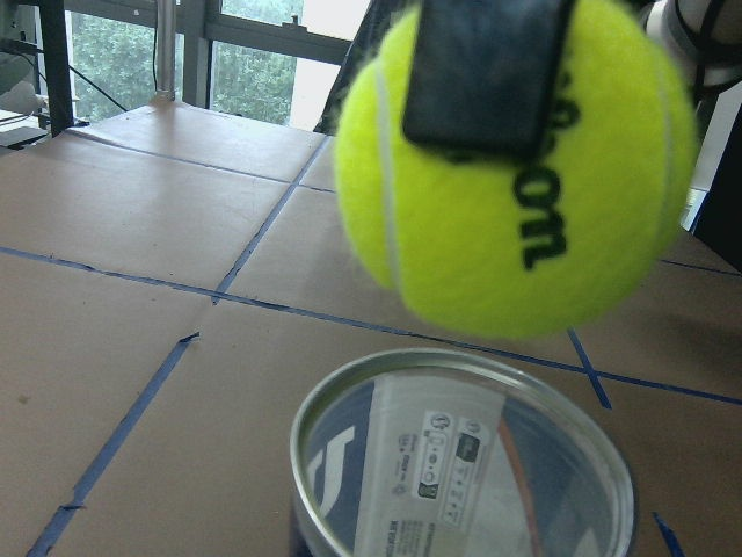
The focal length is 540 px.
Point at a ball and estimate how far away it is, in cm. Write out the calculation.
Location: (493, 246)
Edge pixels: (336, 179), (693, 161)
Span in the image = sqrt((693 - 336)^2 + (179 - 161)^2) = 357 px
Actual span: about 6.5 cm
Distance = focal length * actual span / span in the image = 540 * 6.5 / 357 = 9.8 cm
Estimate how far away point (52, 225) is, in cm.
62.9
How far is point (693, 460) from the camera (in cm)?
47.2
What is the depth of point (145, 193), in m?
0.765
